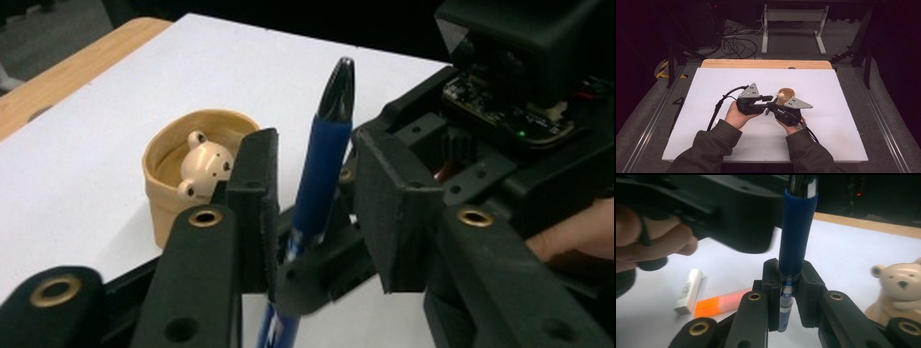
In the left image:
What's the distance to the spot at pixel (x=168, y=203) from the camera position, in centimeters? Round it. 21 cm.
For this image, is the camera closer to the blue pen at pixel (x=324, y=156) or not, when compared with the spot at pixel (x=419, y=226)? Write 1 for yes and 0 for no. 0
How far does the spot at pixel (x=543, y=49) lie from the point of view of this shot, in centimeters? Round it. 12 cm.
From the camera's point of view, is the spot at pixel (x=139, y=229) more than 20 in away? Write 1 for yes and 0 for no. 0
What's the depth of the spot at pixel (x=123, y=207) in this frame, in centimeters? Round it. 29 cm.
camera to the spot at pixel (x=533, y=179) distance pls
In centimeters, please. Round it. 12 cm.
